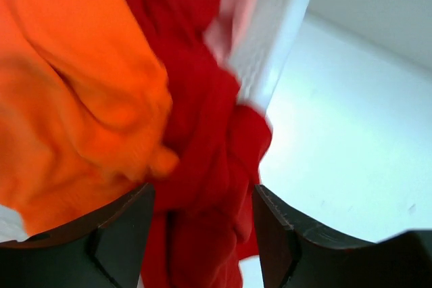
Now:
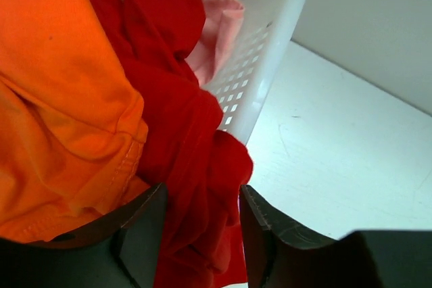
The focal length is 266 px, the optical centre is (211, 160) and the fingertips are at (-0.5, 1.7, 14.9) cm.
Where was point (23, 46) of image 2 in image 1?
[63, 25]
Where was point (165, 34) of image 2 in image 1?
[185, 12]
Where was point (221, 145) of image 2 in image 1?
[241, 115]
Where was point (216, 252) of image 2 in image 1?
[238, 215]
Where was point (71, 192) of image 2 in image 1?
[103, 161]
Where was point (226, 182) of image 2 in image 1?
[247, 150]
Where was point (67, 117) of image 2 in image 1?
[99, 91]
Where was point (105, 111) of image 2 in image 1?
[132, 84]
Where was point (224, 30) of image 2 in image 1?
[240, 8]
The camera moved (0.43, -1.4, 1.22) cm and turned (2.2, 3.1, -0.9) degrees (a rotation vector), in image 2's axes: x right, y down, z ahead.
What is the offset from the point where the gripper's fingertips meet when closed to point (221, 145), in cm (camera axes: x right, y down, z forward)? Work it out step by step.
Match in image 1: (241, 115)
Lens distortion: small
With the camera's turn undone = (241, 115) rotated by (-2.2, -3.1, 0.9) degrees = (227, 126)
Shift in y = 126 - 145 = -19 px
Pixels from centre = 126 - 160 = -34 px
Depth = (focal length * move down - pixels from centre * move ahead) / shift = (266 * (-1.4) - (-34) * 1.22) / (-19) = (-372.4 - (-41.48)) / (-19) = -330.92 / (-19) = 17.4 cm
Right of the camera = (x - centre x) * depth / focal length = (221 - 211) * 17.4 / 266 = 0.7 cm
Down from the camera = (y - centre y) * depth / focal length = (145 - 160) * 17.4 / 266 = -1.0 cm
Offset = (right, down, depth) - fingertips = (0.7, -1.0, 17.4) - (-0.5, 1.7, 14.9) = (1.2, -2.7, 2.5) cm
Is that point where the fingertips would close? no
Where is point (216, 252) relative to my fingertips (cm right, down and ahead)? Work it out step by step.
Match in image 1: (238, 215)
Lens distortion: small
With the camera's turn undone = (238, 215) rotated by (-2.2, -3.1, 0.9) degrees = (223, 226)
Shift in y = 226 - 252 = -26 px
Pixels from centre = 226 - 160 = 66 px
Depth = (focal length * move down - pixels from centre * move ahead) / shift = (266 * (-1.4) - 66 * 1.22) / (-26) = (-372.4 - 80.52) / (-26) = -452.92 / (-26) = 17.4 cm
Right of the camera = (x - centre x) * depth / focal length = (216 - 211) * 17.4 / 266 = 0.3 cm
Down from the camera = (y - centre y) * depth / focal length = (252 - 160) * 17.4 / 266 = 6.0 cm
Offset = (right, down, depth) - fingertips = (0.3, 6.0, 17.4) - (-0.5, 1.7, 14.9) = (0.8, 4.3, 2.5) cm
Is that point where the fingertips would close? no
